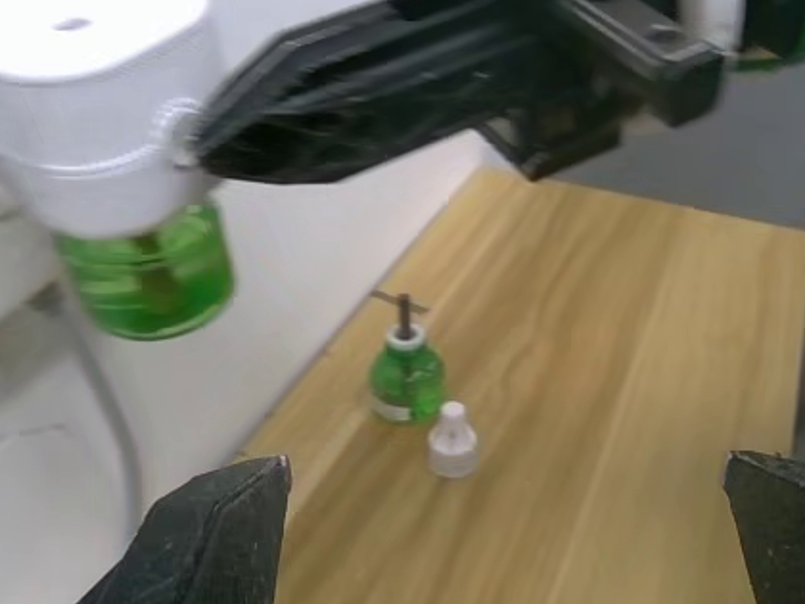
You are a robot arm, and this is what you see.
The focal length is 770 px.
* **the white cap at column 453, row 441 camera depth:** 41.2 centimetres
* **lens-to-green liquid bottle at column 148, row 265 distance:** 20.0 centimetres
* **grip width for the white cap at column 453, row 441:** 2.7 centimetres
